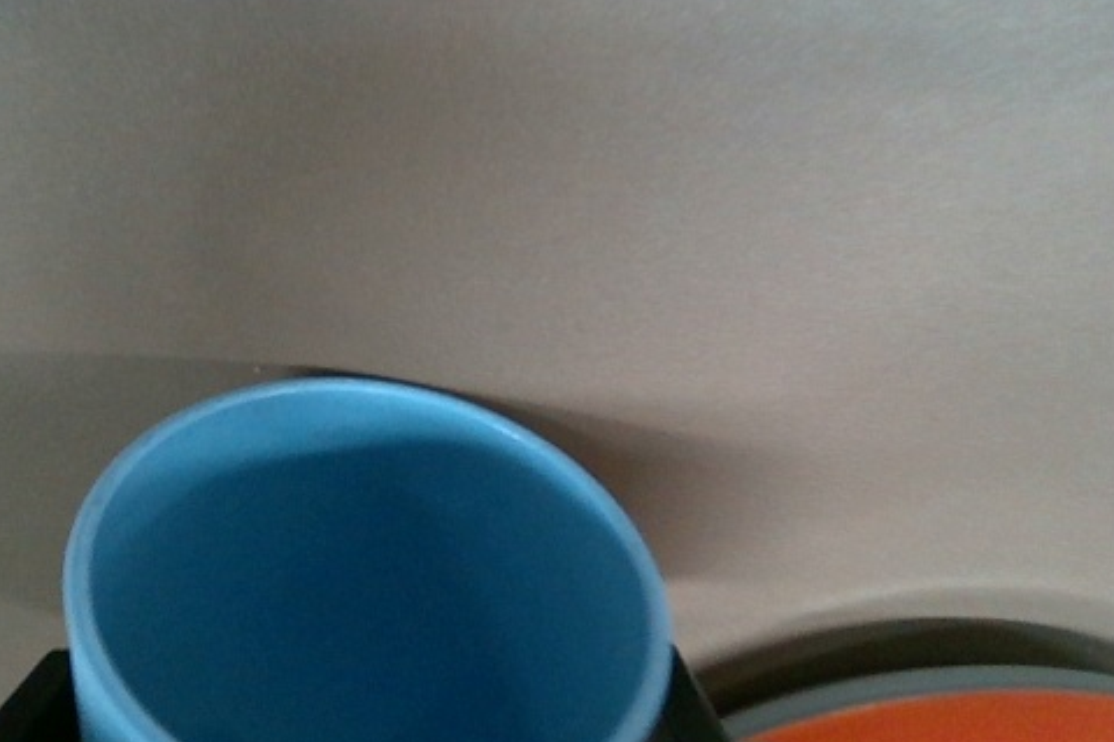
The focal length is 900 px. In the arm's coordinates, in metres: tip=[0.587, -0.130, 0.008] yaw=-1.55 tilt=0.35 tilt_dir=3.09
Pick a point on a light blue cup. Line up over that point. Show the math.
Light blue cup: pixel (368, 631)
Where the gripper would land: (365, 655)
Error right in the image ≈ 0.000 m
Error up in the image ≈ 0.005 m
Image right, in the arm's axes = (cos(yaw), sin(yaw)) = (cos(-1.55), sin(-1.55)) = (0.021, -1.000)
Image up, in the arm's axes = (-sin(yaw), cos(yaw)) = (1.000, 0.021)
Move = error right · image right + error up · image up = 0.000 · (0.021, -1.000) + 0.005 · (1.000, 0.021) = (0.005, 0.000) m
New position = tip + move = (0.587, -0.130) + (0.005, 0.000) = (0.592, -0.130) m
Distance to move = √(0.005² + 0.000²) = 0.005 m
Lined up before the move (within 0.02 m)? 0.005 < 0.02, so yes
